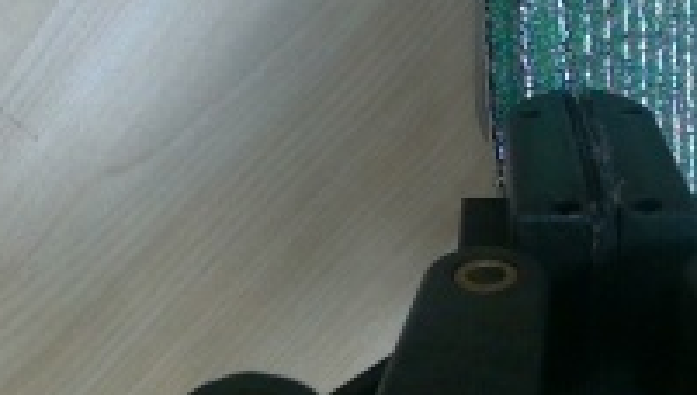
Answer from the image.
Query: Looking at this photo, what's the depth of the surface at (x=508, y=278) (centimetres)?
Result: 7.4 centimetres
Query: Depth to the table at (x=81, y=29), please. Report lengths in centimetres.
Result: 24.4 centimetres
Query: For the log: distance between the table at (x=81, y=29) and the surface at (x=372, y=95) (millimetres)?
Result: 89 millimetres
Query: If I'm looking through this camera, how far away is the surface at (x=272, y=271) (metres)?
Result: 0.249 metres
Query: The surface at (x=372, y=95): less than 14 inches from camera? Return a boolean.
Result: true
